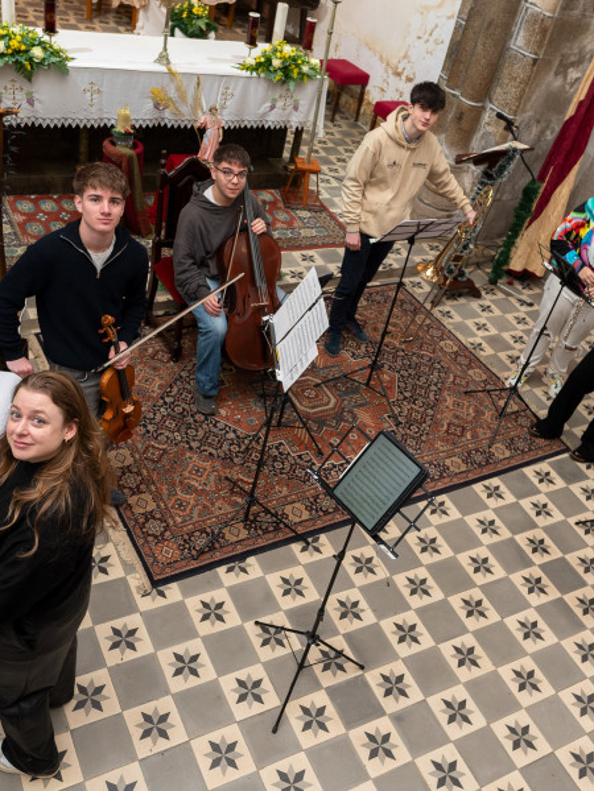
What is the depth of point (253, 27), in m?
6.932
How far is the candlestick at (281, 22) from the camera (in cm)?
684.6
